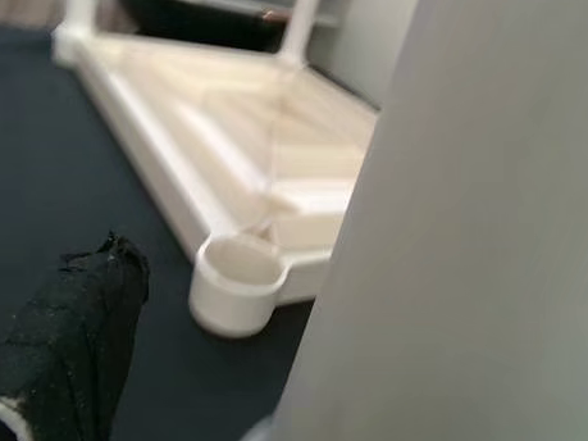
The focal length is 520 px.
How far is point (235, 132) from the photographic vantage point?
517mm

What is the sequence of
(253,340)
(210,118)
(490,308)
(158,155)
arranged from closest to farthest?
(490,308) → (253,340) → (158,155) → (210,118)

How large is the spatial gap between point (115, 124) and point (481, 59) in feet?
1.518

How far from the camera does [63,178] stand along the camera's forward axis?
1.252ft

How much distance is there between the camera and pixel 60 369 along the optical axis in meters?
0.064

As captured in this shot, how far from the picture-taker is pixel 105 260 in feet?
0.278

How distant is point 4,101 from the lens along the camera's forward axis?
46.5 cm

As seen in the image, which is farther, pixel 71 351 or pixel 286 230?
pixel 286 230

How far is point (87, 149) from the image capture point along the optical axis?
0.430 m

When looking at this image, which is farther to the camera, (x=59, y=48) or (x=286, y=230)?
(x=59, y=48)

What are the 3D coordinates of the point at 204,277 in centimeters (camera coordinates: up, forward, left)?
(-3.1, 28.2, 4.9)

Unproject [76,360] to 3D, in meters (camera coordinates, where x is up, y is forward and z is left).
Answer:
(-0.019, 0.068, 0.029)

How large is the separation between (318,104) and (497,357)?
25.52 inches

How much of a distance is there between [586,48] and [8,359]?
0.072m

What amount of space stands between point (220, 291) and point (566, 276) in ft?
0.768

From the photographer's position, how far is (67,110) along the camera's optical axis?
485 mm

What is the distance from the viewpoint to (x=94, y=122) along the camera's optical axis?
0.478 meters

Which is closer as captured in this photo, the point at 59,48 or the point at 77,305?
the point at 77,305

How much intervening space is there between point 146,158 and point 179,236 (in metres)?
0.098

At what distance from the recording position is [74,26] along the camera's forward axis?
2.008 feet

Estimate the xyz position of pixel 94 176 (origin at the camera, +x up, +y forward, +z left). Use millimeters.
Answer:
(34, 395, 155)

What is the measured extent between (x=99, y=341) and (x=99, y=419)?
12mm

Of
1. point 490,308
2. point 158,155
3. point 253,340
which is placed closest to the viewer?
point 490,308
